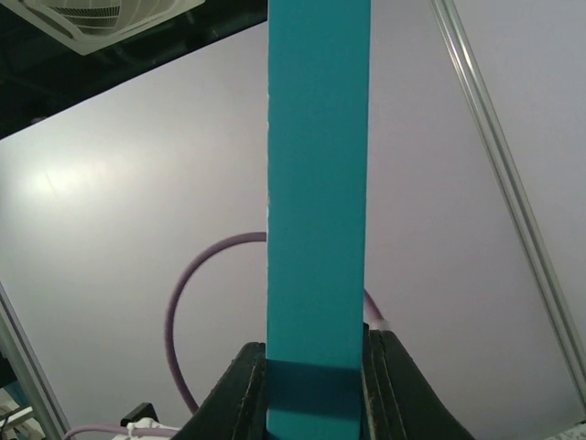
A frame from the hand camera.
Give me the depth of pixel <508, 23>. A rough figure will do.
Approximately 617 millimetres.
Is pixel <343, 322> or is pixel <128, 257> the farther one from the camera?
Pixel <128, 257>.
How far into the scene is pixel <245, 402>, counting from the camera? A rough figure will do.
Approximately 63 millimetres.
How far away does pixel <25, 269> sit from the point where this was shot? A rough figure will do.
Approximately 801 millimetres.
